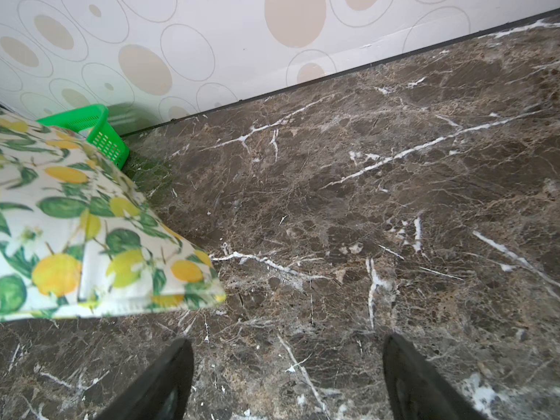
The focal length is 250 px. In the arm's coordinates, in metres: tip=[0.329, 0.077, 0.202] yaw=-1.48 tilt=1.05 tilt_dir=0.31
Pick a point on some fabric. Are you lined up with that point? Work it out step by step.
Fabric: at (57, 244)
Going straight down, the gripper lands at: (352, 360)
Gap right in the picture ≈ -0.140 m
Gap up in the picture ≈ 0.054 m
Picture right, in the arm's axes = (cos(yaw), sin(yaw)) = (cos(-1.48), sin(-1.48)) = (0.091, -0.996)
Picture up, in the arm's axes = (-sin(yaw), cos(yaw)) = (0.996, 0.091)
Move = gap right × picture right + gap up × picture up = -0.140 × (0.091, -0.996) + 0.054 × (0.996, 0.091) = (0.041, 0.144) m
Goal = tip + move = (0.329, 0.077) + (0.041, 0.144) = (0.370, 0.221) m
Distance to move = √(0.041² + 0.144²) = 0.150 m
Lined up (within 0.02 m)? 0.150 ≥ 0.02, so no
